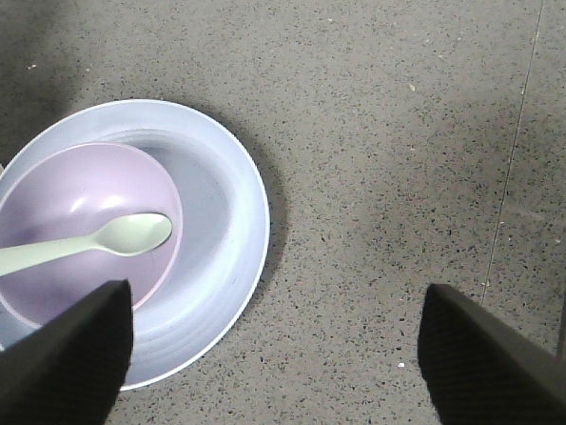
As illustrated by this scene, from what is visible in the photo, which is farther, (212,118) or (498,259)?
(212,118)

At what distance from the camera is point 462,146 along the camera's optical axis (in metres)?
0.39

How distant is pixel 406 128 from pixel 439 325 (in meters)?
0.32

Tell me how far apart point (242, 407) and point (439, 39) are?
0.36 meters

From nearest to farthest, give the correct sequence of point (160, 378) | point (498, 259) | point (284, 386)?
1. point (160, 378)
2. point (284, 386)
3. point (498, 259)

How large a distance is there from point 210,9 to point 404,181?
10.17 inches

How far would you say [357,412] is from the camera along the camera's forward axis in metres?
0.33

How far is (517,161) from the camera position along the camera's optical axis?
0.39 metres

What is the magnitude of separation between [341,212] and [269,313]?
0.10 meters

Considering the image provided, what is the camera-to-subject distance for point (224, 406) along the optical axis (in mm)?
334

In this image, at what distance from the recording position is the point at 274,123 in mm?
411

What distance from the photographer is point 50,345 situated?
0.09m

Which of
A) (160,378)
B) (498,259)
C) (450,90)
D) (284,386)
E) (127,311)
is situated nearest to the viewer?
(127,311)

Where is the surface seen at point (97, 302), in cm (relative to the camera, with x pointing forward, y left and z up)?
(10.1, 3.9, -1.9)

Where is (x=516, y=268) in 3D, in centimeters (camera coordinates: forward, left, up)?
(35.5, -17.3, -4.1)

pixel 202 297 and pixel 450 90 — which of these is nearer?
pixel 202 297

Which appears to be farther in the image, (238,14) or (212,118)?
(238,14)

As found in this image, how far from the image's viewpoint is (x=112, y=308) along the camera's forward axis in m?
0.10

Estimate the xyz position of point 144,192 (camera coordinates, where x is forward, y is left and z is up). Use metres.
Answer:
(0.374, 0.110, 0.016)

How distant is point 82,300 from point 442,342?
0.265ft

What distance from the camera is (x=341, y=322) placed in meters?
0.35

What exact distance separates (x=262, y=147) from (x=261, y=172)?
0.03m

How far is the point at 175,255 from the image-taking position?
308 millimetres
